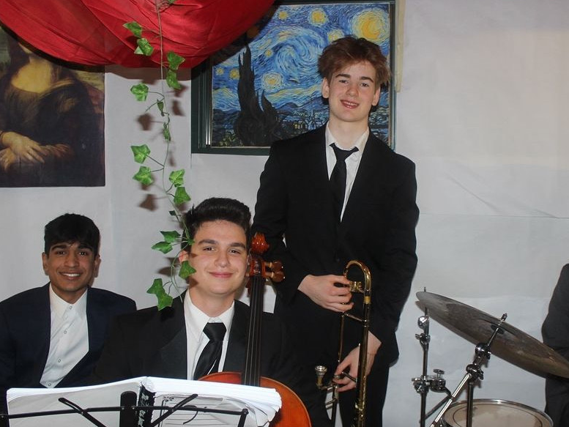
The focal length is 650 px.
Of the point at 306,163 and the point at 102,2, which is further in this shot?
the point at 306,163

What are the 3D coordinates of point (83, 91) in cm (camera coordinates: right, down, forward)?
(-96, -58, 316)

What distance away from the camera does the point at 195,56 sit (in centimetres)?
267

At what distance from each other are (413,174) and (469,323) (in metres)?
0.73

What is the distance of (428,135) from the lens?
10.1ft

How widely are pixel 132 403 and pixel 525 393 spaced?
6.88 feet

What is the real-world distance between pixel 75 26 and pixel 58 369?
143 centimetres

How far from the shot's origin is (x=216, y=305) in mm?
2389

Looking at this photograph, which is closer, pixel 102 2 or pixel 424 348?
pixel 102 2

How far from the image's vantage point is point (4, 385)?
283 cm

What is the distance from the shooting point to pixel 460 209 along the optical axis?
3094mm

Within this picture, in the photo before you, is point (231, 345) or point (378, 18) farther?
point (378, 18)

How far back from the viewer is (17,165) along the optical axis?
2973 millimetres

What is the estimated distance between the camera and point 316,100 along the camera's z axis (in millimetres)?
3160

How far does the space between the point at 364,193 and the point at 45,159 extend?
1.46 metres

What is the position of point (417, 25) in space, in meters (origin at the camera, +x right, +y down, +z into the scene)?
(0.63, -0.90, 3.07)

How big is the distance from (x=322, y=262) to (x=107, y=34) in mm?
1288

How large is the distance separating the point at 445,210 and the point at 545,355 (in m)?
0.91

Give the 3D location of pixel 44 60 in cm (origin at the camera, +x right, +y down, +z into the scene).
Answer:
(-109, -70, 303)

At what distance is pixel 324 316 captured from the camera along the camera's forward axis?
282cm

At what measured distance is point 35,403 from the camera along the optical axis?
176 centimetres
